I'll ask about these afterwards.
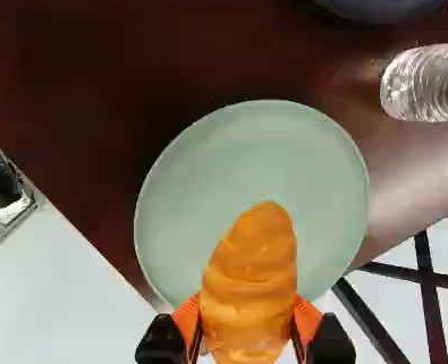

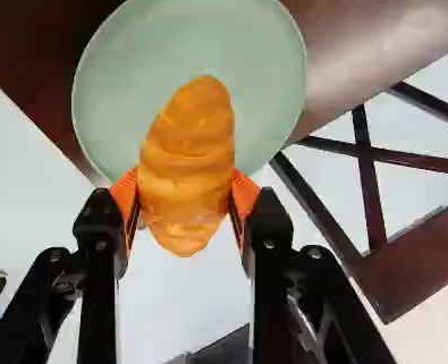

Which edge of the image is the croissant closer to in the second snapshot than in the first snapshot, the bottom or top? Top
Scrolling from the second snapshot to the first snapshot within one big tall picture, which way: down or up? Up
